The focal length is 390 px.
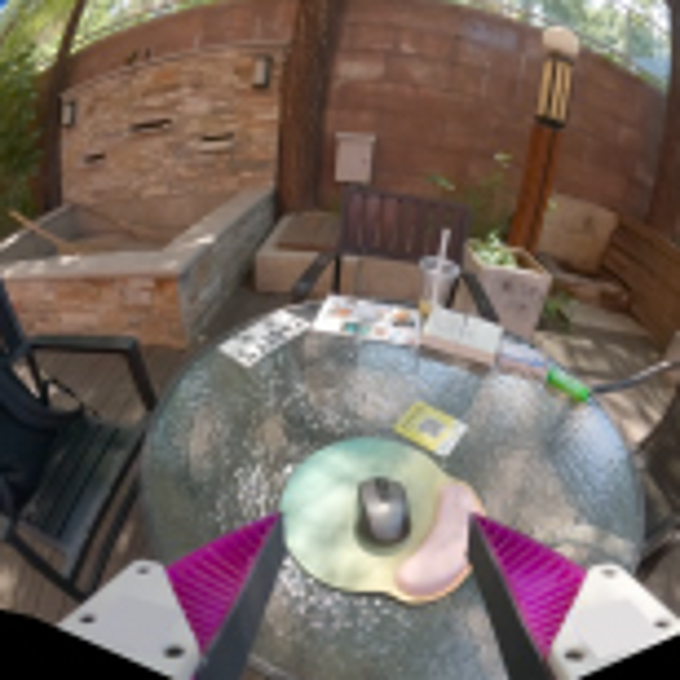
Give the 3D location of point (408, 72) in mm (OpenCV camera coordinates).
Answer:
(524, -2375, 2746)

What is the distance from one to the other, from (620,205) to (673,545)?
3846 mm

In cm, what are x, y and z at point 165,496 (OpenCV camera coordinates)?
(-22.7, 19.1, 42.6)

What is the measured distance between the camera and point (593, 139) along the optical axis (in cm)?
275.3

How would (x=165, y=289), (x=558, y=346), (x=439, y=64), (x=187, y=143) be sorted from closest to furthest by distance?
(x=165, y=289) → (x=558, y=346) → (x=439, y=64) → (x=187, y=143)

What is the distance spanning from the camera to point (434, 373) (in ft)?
2.198

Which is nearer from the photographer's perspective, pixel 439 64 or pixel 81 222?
pixel 439 64

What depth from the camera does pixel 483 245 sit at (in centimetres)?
199.8

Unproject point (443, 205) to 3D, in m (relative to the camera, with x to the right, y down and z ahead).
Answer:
(0.384, -0.524, 1.383)

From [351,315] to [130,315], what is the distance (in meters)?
1.541

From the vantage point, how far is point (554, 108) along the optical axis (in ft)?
5.680

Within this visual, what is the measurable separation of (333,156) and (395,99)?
776 mm

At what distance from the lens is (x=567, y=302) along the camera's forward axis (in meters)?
2.641

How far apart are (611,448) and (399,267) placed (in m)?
2.018

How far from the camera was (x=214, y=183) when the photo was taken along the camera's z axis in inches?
126.43

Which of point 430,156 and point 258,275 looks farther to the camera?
point 430,156

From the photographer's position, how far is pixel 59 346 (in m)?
0.841

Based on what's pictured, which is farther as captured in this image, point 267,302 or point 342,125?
point 342,125

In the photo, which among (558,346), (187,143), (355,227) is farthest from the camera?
(187,143)

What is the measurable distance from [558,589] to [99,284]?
2185 millimetres

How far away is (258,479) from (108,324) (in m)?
1.880

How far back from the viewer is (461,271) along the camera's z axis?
1384 millimetres

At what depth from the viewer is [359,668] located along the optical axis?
10.55 inches
